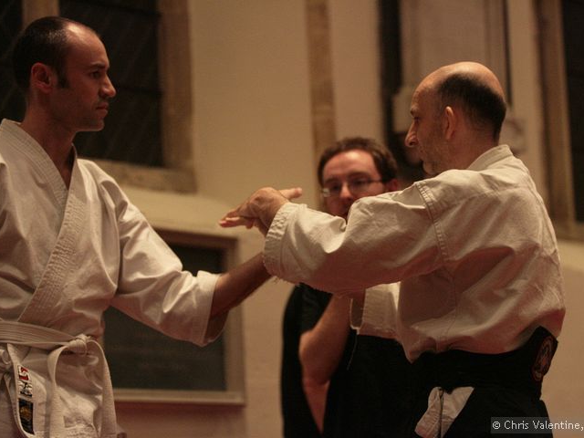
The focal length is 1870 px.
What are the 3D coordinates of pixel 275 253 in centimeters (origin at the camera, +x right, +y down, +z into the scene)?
(-4, 9, 475)

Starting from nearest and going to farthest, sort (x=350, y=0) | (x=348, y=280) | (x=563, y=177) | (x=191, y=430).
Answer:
(x=348, y=280), (x=191, y=430), (x=350, y=0), (x=563, y=177)

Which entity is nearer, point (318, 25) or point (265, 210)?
point (265, 210)

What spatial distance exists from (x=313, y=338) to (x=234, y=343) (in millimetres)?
3127

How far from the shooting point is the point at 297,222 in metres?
4.75

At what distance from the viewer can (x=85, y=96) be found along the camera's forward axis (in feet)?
17.6

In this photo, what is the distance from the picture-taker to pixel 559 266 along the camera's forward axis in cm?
482

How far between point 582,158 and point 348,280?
867cm

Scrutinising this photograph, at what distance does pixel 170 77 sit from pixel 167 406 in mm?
2325

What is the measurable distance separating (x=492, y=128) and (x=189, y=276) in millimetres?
1166

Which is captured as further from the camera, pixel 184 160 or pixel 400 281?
pixel 184 160

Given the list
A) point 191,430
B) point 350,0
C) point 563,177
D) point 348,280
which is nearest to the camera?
point 348,280

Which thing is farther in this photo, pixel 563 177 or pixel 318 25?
pixel 563 177

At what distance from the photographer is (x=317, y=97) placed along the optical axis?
32.6 feet

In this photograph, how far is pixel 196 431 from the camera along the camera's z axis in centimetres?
870

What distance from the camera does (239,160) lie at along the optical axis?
988 centimetres

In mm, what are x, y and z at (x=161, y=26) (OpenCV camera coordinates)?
(-715, -1056, 10269)

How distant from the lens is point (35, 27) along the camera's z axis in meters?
5.43

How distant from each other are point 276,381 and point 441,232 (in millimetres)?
4873

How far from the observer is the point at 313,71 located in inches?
393

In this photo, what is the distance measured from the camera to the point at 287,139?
9.87m

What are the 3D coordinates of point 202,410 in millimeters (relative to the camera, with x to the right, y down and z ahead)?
(-423, 901, 8803)

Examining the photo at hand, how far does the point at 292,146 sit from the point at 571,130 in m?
3.68
